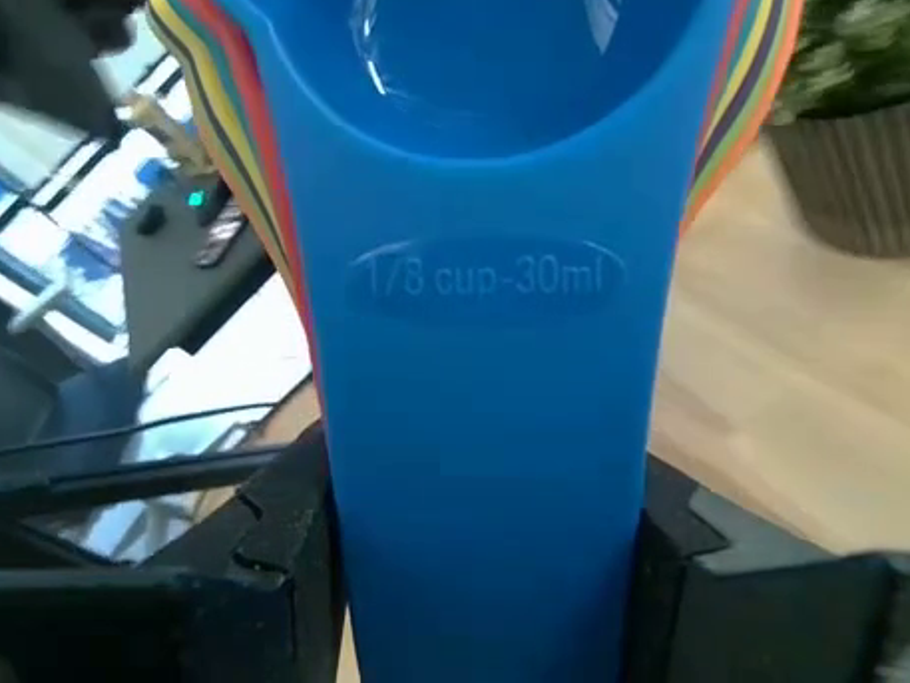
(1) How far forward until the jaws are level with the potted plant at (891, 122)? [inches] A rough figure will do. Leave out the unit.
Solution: 9
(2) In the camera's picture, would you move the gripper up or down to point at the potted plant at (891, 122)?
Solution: up
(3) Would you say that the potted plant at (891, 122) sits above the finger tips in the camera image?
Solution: yes
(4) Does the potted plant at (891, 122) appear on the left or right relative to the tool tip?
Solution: right
